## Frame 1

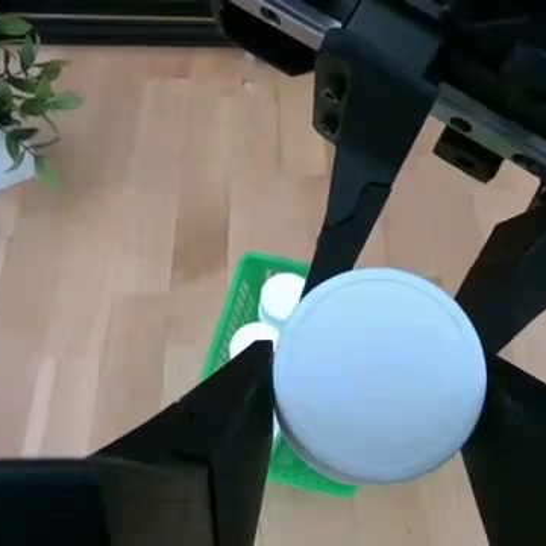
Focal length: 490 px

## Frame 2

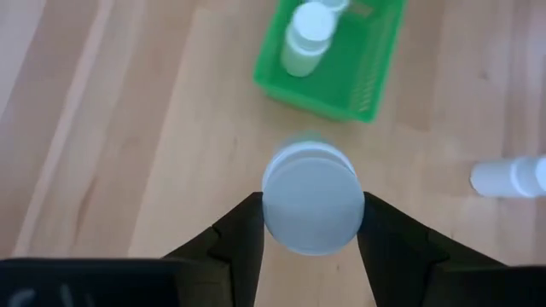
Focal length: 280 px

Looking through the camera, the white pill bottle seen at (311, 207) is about 9.1 cm away.
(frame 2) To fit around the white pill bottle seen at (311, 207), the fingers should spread 3.3 cm.
